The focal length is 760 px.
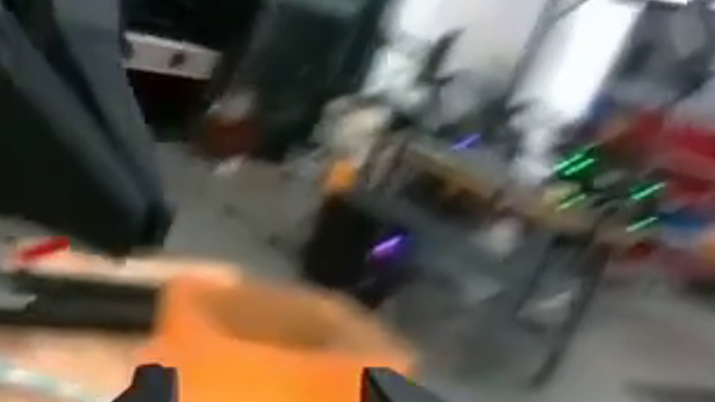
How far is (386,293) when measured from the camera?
3.892 metres

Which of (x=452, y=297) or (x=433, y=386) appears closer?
(x=433, y=386)

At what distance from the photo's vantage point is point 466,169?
3568mm

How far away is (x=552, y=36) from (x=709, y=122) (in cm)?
108.5

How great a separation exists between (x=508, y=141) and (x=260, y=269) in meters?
1.523

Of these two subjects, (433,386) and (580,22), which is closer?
(433,386)

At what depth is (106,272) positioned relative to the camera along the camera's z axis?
29.04 inches

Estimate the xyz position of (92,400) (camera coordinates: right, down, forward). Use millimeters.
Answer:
(-183, 138, 496)

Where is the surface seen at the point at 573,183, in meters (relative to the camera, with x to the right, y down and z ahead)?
(0.944, -0.067, 3.662)

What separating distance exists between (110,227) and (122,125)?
24mm

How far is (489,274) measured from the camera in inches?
138.68

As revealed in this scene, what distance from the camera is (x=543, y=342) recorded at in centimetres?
381.0

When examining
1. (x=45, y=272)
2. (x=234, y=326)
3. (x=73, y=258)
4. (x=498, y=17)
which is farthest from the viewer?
(x=498, y=17)

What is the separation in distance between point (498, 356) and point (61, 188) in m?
3.716

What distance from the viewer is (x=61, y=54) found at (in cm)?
14.8

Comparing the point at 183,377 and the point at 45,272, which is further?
the point at 45,272

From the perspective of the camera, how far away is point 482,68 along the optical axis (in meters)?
4.723

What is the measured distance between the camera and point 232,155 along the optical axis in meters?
5.513

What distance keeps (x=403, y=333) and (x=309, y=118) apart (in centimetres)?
223.6

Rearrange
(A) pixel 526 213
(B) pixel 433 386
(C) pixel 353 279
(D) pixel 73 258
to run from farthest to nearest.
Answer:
(C) pixel 353 279, (A) pixel 526 213, (B) pixel 433 386, (D) pixel 73 258

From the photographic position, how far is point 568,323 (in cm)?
374.2

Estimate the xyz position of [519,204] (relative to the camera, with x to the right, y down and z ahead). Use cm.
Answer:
(64.4, 2.3, 329.4)

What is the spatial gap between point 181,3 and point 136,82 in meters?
0.026
